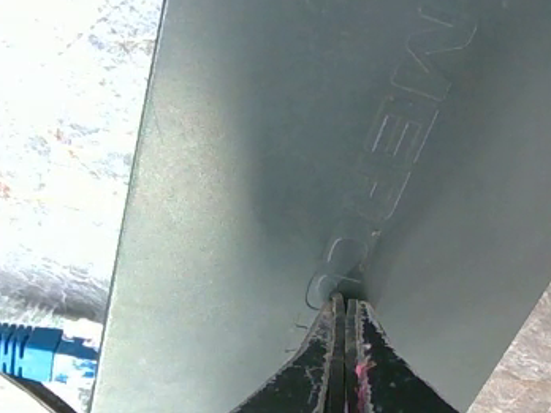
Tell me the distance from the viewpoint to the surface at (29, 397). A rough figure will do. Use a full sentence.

Seen from the camera, the surface at (29, 397) lies at a depth of 21 centimeters.

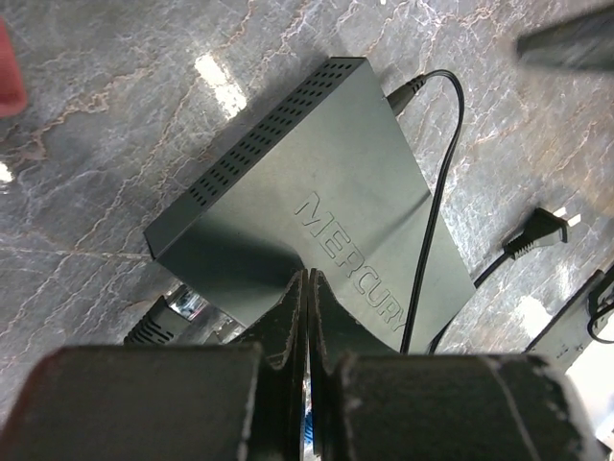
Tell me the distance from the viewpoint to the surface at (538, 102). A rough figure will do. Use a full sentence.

Seen from the camera, the surface at (538, 102) lies at a depth of 23 centimeters.

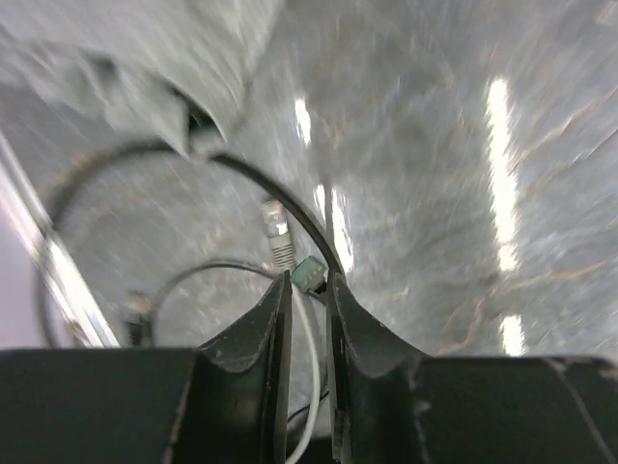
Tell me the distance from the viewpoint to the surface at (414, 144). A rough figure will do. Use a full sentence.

Seen from the camera, the surface at (414, 144) lies at a depth of 22 centimeters.

